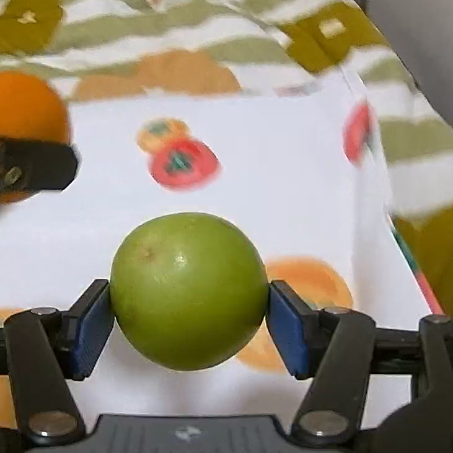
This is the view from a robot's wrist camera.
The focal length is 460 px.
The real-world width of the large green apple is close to 5 cm.
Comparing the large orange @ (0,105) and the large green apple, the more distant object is the large orange.
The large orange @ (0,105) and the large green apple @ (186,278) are 10 cm apart.
